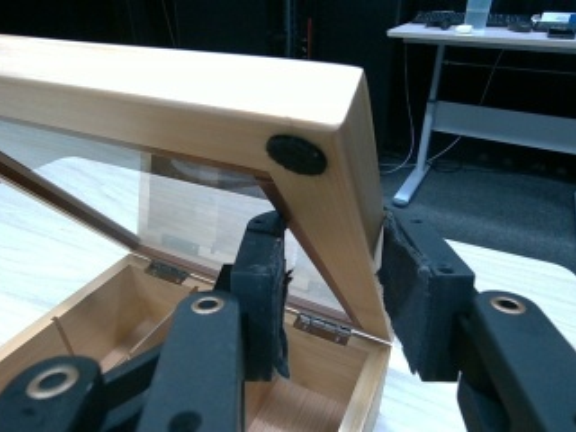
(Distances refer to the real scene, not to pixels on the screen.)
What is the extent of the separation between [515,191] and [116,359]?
202.2 centimetres

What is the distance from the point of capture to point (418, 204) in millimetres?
1796

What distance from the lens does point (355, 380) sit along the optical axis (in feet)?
0.881

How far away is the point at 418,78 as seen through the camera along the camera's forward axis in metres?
1.945

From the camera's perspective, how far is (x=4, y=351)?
0.251 m

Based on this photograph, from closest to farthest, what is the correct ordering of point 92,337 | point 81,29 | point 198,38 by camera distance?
point 92,337, point 81,29, point 198,38

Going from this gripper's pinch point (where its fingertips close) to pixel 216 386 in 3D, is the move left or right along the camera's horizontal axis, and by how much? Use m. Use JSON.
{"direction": "left", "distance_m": 0.022}

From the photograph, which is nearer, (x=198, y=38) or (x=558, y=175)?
(x=198, y=38)

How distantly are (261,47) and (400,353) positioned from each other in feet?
5.739

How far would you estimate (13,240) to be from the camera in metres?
0.487

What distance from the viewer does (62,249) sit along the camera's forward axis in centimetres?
47.2

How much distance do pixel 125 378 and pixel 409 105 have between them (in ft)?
7.108

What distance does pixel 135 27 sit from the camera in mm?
1687

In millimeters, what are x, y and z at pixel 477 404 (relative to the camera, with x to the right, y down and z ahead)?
(32, 31, 64)

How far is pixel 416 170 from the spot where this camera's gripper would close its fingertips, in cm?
195.3

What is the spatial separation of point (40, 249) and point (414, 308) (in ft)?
1.666

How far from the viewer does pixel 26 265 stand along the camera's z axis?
44.7 cm

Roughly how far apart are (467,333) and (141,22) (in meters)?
1.965

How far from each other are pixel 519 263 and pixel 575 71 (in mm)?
1517

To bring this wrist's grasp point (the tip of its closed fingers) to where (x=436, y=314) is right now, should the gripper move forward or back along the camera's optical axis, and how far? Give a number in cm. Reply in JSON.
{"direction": "back", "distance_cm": 3.9}

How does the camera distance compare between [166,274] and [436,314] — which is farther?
[166,274]

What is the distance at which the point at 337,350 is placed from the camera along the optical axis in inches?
10.21

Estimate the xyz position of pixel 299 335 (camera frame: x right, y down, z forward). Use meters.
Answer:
(0.008, 0.082, 0.269)

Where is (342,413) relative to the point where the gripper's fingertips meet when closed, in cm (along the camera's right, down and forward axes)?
(2.8, 13.9, 17.4)

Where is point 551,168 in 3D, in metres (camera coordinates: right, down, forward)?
(1.403, -0.254, 2.026)

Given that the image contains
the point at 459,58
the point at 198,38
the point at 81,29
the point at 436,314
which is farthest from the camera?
the point at 198,38

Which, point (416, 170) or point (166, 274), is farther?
point (416, 170)
